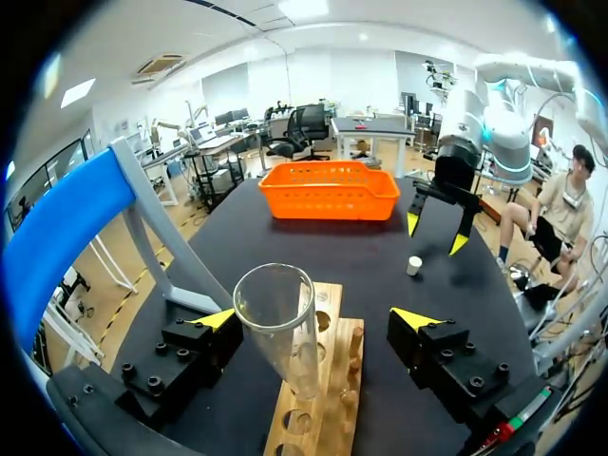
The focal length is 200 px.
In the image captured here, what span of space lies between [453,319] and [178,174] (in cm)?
525.4

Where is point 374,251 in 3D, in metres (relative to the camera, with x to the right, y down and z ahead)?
(0.109, 0.025, 0.352)

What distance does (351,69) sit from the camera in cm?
351.7

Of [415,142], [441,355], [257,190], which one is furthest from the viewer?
[415,142]

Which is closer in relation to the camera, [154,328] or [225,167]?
[154,328]

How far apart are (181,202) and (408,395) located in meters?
3.20

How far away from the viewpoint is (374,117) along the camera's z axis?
3067 millimetres

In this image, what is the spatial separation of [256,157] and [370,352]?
161.02 inches

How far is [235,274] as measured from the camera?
330mm

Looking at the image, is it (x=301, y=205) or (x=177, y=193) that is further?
(x=177, y=193)

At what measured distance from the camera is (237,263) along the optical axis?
35.0cm

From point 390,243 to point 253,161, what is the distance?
11.840ft

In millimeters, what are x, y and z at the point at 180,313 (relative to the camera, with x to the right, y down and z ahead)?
(-219, 126, 262)

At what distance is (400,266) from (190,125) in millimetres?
3336

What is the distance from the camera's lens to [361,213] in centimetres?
41.2

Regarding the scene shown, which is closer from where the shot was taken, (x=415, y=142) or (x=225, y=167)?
(x=225, y=167)

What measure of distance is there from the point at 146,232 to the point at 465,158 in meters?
3.02

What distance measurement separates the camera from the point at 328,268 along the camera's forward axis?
0.33m

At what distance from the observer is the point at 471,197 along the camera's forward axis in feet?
0.81

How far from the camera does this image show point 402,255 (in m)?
0.34

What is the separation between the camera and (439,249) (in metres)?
0.34

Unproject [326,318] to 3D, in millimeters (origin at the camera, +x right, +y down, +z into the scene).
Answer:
(11, 73, 171)

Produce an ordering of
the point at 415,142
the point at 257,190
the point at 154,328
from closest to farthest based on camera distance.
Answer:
the point at 154,328 → the point at 257,190 → the point at 415,142
